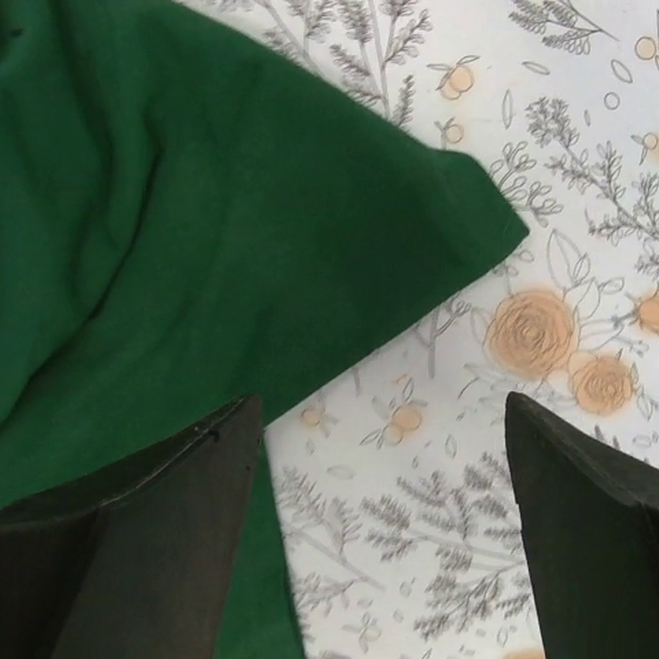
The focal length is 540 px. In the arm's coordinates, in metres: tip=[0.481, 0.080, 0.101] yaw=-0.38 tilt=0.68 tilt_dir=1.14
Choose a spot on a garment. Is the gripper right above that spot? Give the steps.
Garment: at (186, 229)
Spot straight below the gripper: (374, 345)
Offset right in the image ≈ -0.076 m
Offset up in the image ≈ 0.047 m
Image right, in the arm's axes = (cos(yaw), sin(yaw)) = (cos(-0.38), sin(-0.38)) = (0.929, -0.371)
Image up, in the arm's axes = (-sin(yaw), cos(yaw)) = (0.371, 0.929)
Move = offset right * image right + offset up * image up = -0.076 * (0.929, -0.371) + 0.047 * (0.371, 0.929) = (-0.053, 0.072) m
New position = tip + move = (0.481, 0.080) + (-0.053, 0.072) = (0.428, 0.152) m
Distance to move = sqrt((-0.053)^2 + 0.072^2) = 0.089 m
Lined up (within 0.02 m)? 0.089 >= 0.02, so no
